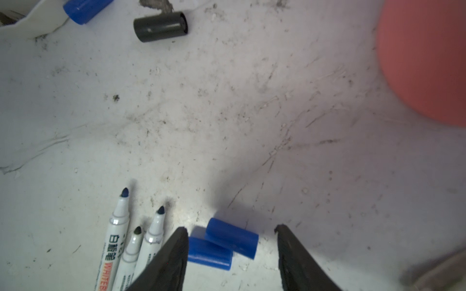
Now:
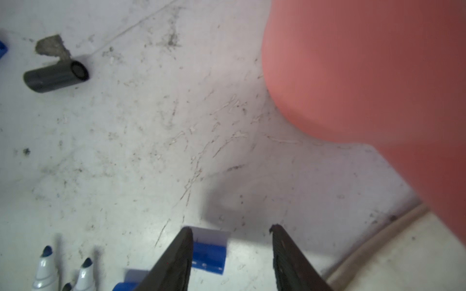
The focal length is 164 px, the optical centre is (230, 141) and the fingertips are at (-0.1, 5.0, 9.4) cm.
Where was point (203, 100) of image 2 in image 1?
[305, 67]
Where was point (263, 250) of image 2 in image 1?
[346, 232]
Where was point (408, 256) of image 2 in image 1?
out of view
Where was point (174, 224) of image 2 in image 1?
[252, 188]
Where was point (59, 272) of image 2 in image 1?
[130, 216]
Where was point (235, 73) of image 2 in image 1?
[346, 42]
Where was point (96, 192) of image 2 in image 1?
[176, 145]
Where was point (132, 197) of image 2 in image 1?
[212, 155]
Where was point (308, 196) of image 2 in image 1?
[410, 184]
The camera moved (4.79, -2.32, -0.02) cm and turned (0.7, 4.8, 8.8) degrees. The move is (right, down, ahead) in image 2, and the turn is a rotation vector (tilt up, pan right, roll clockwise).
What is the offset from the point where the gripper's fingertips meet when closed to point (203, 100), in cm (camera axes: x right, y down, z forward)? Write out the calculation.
In image 1: (305, 67)
Lens distortion: small
Corrected for the turn = (305, 67) rotated by (-0.7, -4.8, -8.8) degrees = (277, 62)
Shift in x = 277 - 203 = 74 px
Pixels from centre = 277 - 230 = 47 px
Depth = (focal length · move right - pixels from centre · move ahead) / shift = (164 · 4.79 - 47 · (-0.02)) / 74 = (785.56 - (-0.94)) / 74 = 786.5 / 74 = 10.6 cm
Right of the camera ≈ -1.7 cm
Down from the camera ≈ -2.4 cm
Offset = (right, down, depth) - fingertips = (-1.7, -2.4, 10.6) - (-0.1, 5.0, 9.4) = (-1.6, -7.4, 1.2) cm
Would closing now pinch that exact spot? no
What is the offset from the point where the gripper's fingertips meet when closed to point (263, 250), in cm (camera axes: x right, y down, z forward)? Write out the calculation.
In image 1: (346, 232)
Lens distortion: small
Corrected for the turn = (346, 232) rotated by (-0.7, -4.8, -8.8) degrees = (339, 213)
Shift in x = 339 - 263 = 76 px
Pixels from centre = 339 - 230 = 109 px
Depth = (focal length · move right - pixels from centre · move ahead) / shift = (164 · 4.79 - 109 · (-0.02)) / 76 = (785.56 - (-2.18)) / 76 = 787.74 / 76 = 10.4 cm
Right of the camera ≈ 2.1 cm
Down from the camera ≈ 6.5 cm
Offset = (right, down, depth) - fingertips = (2.1, 6.5, 10.4) - (-0.1, 5.0, 9.4) = (2.2, 1.5, 1.0) cm
Would closing now pinch that exact spot? maybe
